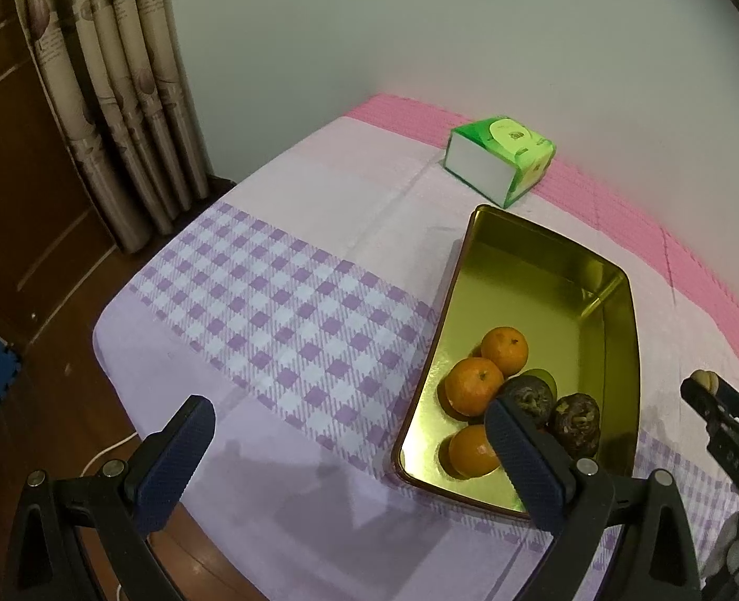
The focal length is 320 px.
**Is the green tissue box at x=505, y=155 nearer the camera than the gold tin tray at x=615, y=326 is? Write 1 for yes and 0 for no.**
0

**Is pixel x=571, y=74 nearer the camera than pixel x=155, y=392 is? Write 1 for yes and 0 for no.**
0

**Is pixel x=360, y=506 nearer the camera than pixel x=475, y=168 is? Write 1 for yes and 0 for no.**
1

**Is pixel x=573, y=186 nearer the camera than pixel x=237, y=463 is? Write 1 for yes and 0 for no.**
0

